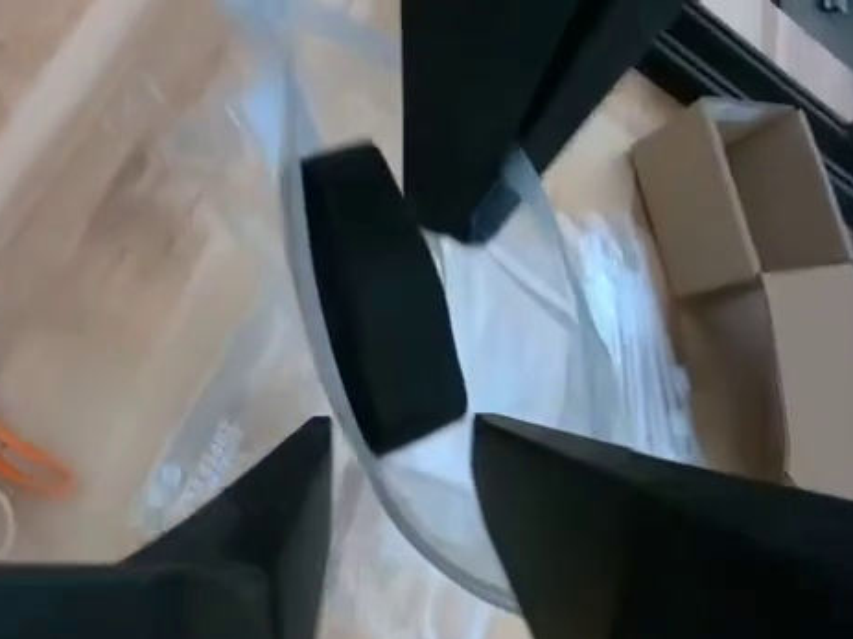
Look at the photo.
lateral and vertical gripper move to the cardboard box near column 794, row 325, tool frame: 0.237 m right, 0.054 m down.
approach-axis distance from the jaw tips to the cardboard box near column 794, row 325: 0.213 m.
